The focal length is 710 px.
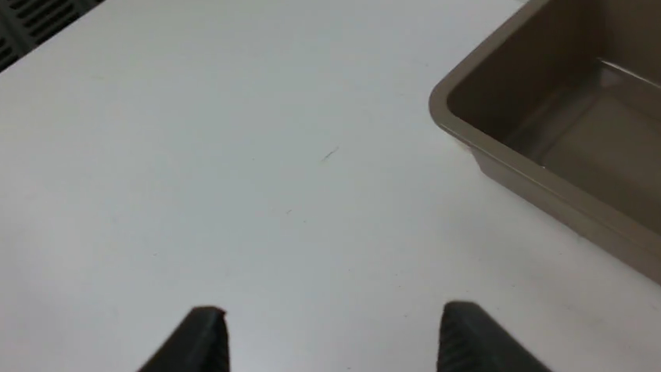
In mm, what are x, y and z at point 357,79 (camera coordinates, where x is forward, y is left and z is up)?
(715, -28, 108)

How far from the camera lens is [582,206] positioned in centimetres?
48.0

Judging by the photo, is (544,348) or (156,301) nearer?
(544,348)

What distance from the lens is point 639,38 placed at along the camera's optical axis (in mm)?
624

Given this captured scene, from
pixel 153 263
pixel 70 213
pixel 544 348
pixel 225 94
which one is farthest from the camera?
pixel 225 94

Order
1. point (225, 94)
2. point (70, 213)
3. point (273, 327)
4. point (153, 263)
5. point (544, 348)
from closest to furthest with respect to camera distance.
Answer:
point (544, 348), point (273, 327), point (153, 263), point (70, 213), point (225, 94)

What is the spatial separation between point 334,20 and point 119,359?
0.41 m

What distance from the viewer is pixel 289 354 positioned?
0.56 meters

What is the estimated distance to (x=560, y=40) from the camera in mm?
632

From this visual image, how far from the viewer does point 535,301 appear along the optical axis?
543 mm

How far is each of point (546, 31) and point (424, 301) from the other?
254 mm

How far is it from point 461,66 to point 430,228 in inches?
5.35

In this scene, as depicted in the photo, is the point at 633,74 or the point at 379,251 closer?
the point at 379,251

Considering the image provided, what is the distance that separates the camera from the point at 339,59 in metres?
0.74

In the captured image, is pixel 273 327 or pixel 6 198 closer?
pixel 273 327

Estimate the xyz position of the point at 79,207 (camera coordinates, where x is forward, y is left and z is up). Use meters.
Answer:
(0.684, 0.244, -0.021)

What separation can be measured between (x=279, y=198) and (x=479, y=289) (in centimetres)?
19.7

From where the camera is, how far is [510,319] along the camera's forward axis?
21.20 inches

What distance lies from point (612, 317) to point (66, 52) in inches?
25.51

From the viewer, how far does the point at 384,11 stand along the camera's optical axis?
0.77 metres

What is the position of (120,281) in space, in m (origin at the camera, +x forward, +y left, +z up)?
(0.626, 0.187, -0.085)

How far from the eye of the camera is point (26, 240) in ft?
2.21

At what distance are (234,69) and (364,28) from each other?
5.76 inches
